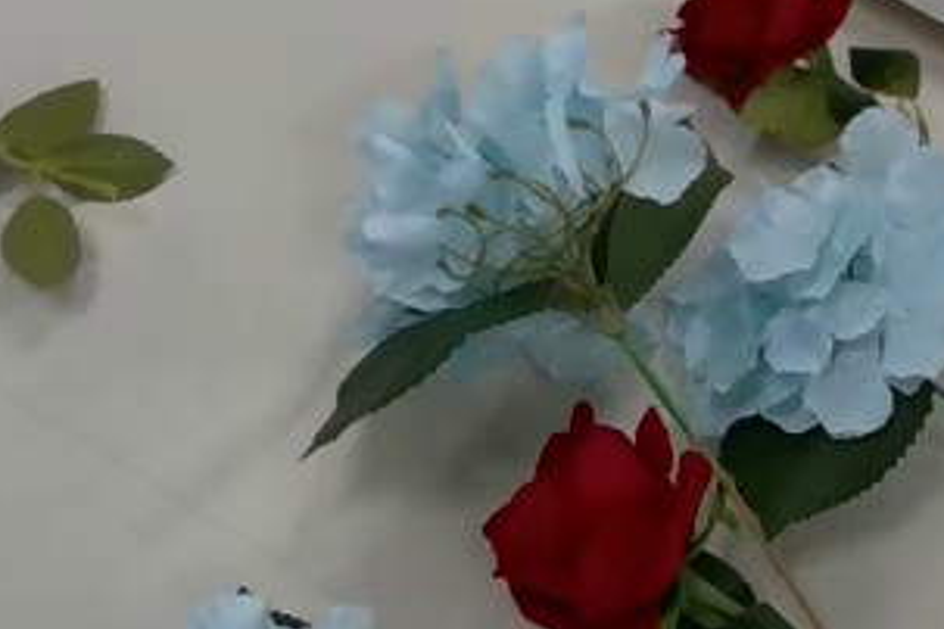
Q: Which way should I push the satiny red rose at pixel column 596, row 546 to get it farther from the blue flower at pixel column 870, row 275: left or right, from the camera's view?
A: Left
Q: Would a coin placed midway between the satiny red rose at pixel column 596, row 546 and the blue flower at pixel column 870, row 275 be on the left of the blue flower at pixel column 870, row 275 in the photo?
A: Yes
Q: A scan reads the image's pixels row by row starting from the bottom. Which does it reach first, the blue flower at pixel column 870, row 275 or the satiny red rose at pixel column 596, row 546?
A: The satiny red rose
